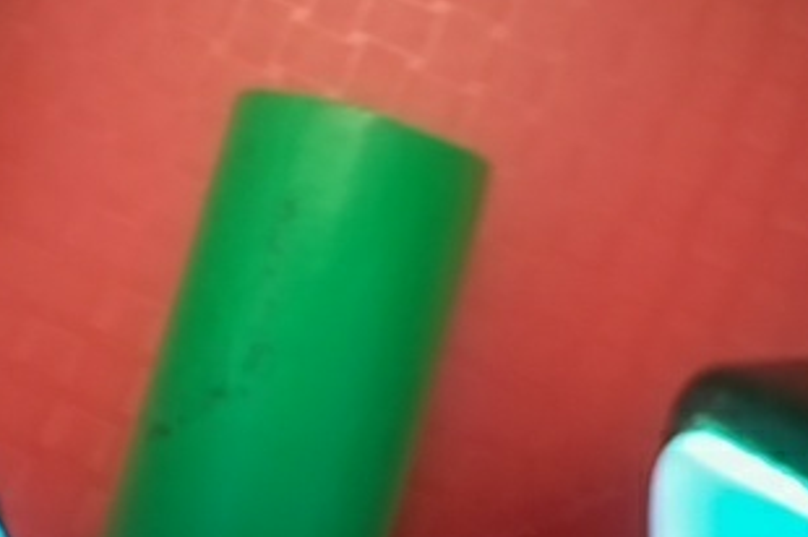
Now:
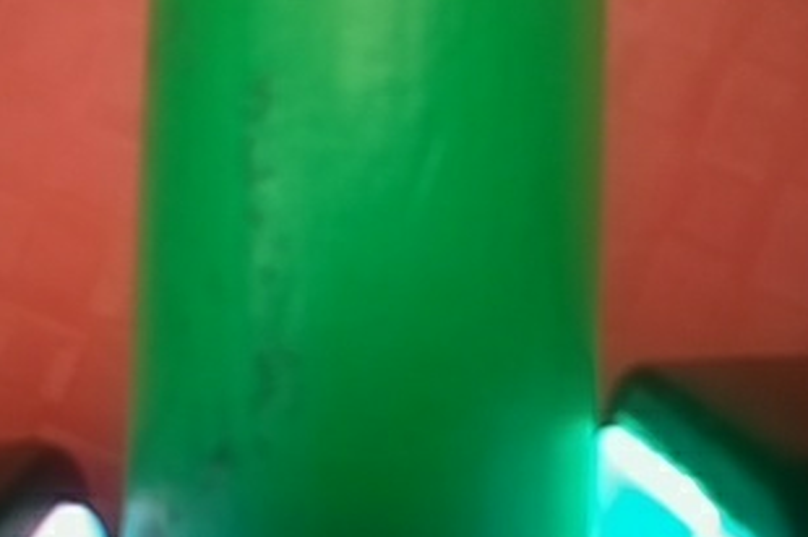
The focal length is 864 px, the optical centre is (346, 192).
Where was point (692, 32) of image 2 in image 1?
[567, 123]
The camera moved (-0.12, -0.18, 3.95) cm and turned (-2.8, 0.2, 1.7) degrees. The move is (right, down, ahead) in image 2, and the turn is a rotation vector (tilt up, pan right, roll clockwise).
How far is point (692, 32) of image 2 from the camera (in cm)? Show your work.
Same point in image 1: (567, 123)
Lens distortion: small
Corrected for the turn = (567, 123) rotated by (2.8, -0.2, -1.7) degrees = (562, 74)
Disparity in x = 562 - 692 = -130 px
Pixels from centre = 562 - 346 = 216 px
Depth = (focal length · move right - pixels from centre · move ahead) / disparity = (864 · (-0.12) - 216 · 3.95) / (-130) = (-103.68 - 853.2) / (-130) = -956.88 / (-130) = 7.4 cm
